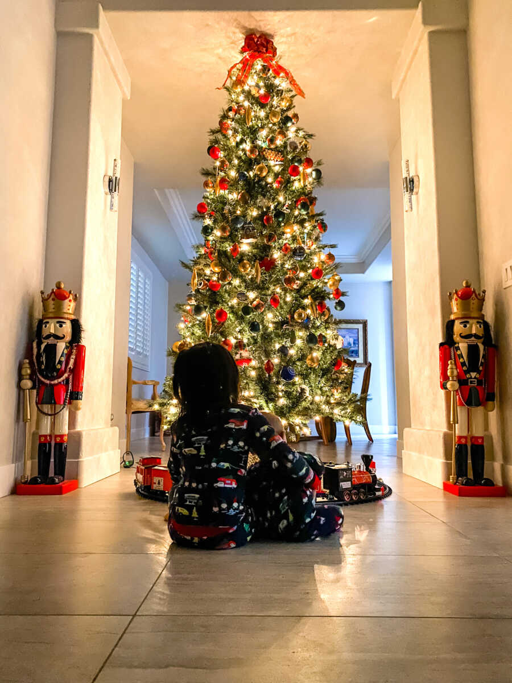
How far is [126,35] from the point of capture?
11.6 ft

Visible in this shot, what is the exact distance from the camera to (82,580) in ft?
4.31

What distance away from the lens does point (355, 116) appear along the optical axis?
4.55 metres

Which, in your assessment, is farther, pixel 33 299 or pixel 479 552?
pixel 33 299

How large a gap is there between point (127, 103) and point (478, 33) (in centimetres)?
264

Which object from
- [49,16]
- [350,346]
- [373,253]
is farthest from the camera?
[350,346]

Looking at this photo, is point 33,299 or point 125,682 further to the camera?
point 33,299

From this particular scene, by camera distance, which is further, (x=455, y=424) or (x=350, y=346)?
(x=350, y=346)

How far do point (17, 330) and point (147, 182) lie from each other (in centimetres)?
343

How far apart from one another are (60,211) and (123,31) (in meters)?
1.32

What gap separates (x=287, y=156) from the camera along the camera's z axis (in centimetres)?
399

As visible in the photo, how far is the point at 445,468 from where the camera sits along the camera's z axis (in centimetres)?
288

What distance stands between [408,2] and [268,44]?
2.98ft

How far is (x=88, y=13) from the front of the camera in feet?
10.8

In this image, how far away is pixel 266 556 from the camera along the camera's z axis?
5.08 feet

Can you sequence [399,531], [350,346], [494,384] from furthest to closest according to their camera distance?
[350,346], [494,384], [399,531]

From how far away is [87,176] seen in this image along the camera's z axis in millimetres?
3225

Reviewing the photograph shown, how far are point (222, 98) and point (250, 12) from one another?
0.95 meters

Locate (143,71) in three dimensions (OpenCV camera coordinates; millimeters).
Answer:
(-821, -1968, 3957)

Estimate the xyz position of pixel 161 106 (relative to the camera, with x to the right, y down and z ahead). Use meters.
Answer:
(-0.77, -1.91, 4.41)

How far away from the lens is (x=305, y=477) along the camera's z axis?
164cm

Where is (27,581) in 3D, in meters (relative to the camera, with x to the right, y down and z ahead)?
(-0.55, 0.58, 1.30)

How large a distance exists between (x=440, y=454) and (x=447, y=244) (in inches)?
46.4
